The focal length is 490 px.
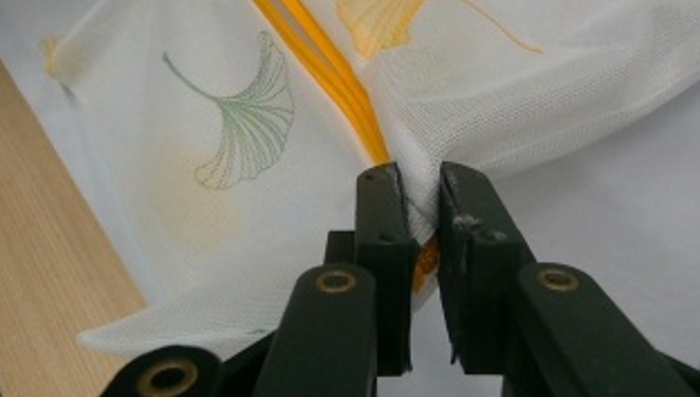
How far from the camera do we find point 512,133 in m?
0.122

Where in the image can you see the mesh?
(250, 124)

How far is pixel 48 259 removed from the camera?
217mm

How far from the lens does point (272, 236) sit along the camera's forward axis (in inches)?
6.83

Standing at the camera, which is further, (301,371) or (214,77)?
(214,77)

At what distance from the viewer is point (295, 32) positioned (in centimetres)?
16.0

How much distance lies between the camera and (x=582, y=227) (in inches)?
5.55

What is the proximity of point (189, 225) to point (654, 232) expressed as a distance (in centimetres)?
15.6

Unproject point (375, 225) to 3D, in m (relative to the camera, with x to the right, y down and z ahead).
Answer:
(0.004, 0.004, 0.081)

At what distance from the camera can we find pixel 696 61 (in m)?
0.143

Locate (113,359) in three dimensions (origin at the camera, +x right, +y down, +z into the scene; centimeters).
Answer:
(-8.9, 6.1, 19.3)

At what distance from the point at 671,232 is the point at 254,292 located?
0.423ft

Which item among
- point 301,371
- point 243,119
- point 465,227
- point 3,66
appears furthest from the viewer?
point 3,66

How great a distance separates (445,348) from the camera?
141mm

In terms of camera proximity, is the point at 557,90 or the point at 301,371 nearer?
the point at 301,371

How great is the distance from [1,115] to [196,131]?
12.6 cm

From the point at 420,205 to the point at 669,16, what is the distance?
114 millimetres

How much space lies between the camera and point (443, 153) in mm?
110
